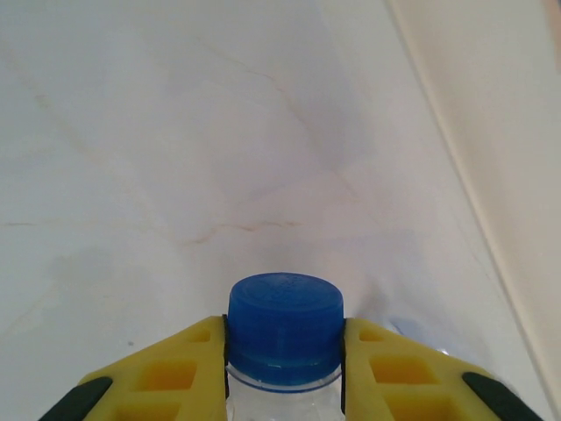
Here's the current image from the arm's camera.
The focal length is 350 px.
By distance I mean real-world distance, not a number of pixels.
how far point (62,393) from point (49,301)
5.2cm
How far away does point (236,336) sit from the point where this was shot?
8.3cm
Point (376,223) to point (232,111), how far?
16.5cm
What is the depth value of point (62,393)?
19.1cm
